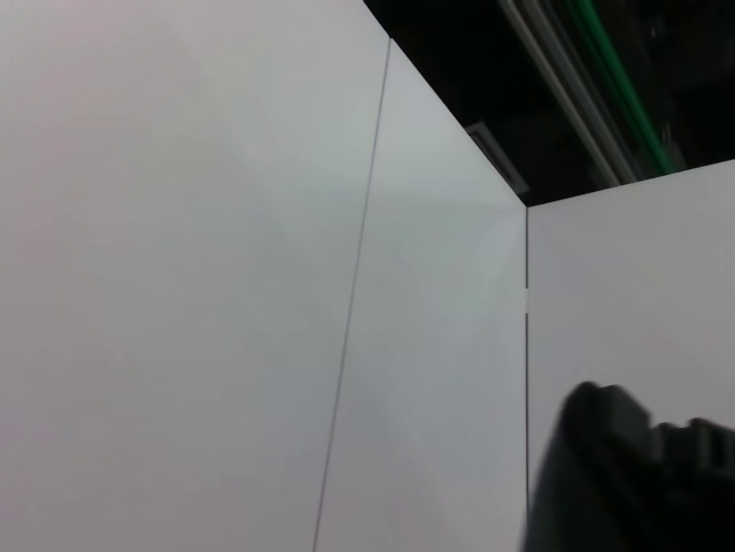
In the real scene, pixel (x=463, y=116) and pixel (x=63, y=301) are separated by 266.6 centimetres, point to point.
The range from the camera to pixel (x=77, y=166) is 43.6 centimetres.
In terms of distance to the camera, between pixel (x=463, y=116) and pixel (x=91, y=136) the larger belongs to pixel (x=463, y=116).
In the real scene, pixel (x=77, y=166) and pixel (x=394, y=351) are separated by 36.2 centimetres, point to point.
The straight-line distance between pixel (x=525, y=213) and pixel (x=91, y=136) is 79.9 centimetres.
